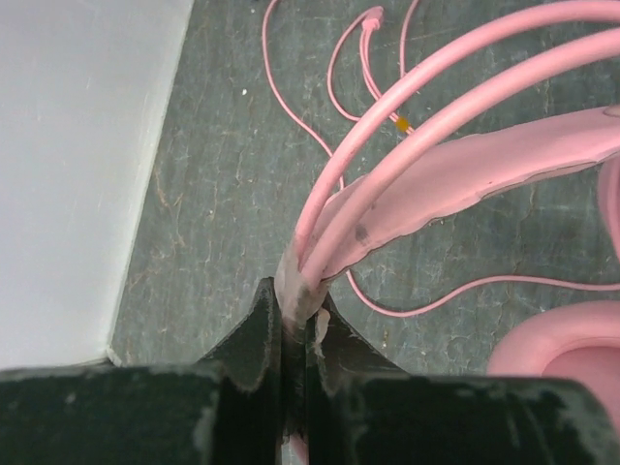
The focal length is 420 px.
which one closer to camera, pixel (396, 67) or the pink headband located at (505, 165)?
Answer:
the pink headband located at (505, 165)
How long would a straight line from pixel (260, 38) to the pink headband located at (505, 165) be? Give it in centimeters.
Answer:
about 45.7 centimetres
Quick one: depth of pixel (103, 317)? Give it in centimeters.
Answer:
about 70.0 centimetres
